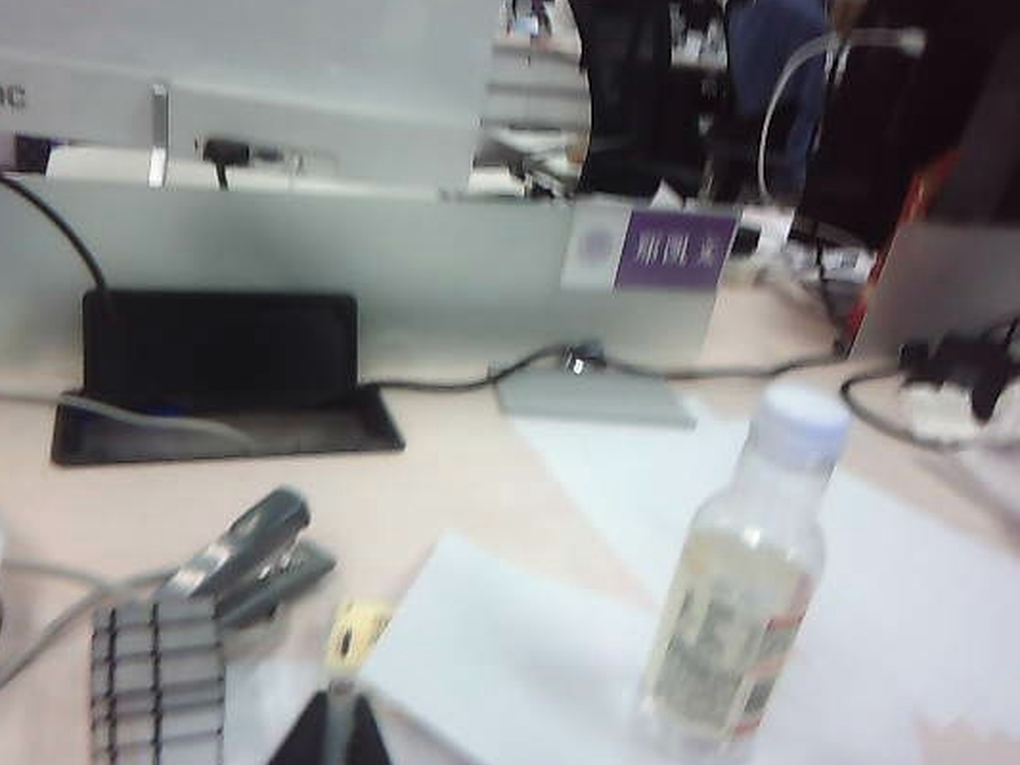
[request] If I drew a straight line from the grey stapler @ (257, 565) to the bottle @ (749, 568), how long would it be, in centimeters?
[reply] 26.3 centimeters.
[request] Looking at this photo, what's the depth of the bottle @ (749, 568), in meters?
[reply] 0.411 meters.
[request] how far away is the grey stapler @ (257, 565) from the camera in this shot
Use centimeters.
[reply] 49.5 centimeters.
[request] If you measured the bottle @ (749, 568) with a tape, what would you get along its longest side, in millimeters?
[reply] 204 millimeters.
